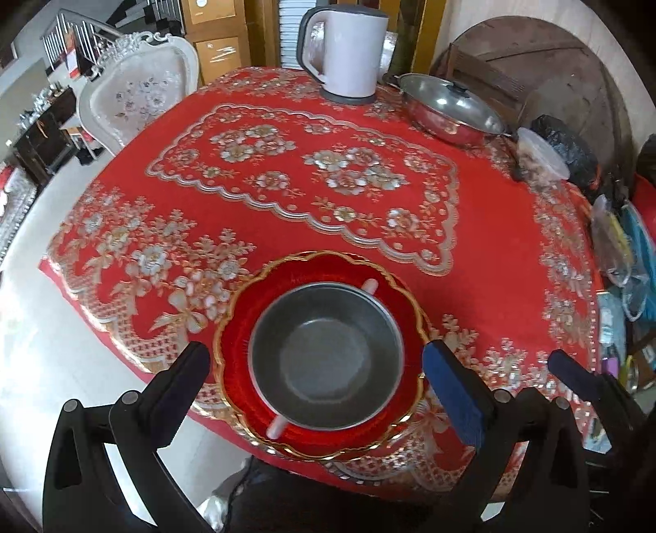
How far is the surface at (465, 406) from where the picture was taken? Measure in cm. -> Depth: 6.8 cm.
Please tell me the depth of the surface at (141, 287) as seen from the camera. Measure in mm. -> It's about 287 mm away.
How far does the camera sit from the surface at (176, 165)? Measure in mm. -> Roughly 393 mm.
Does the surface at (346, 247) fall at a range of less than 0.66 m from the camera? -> Yes.
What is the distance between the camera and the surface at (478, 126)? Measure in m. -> About 0.444 m.
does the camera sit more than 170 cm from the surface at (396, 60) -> No.
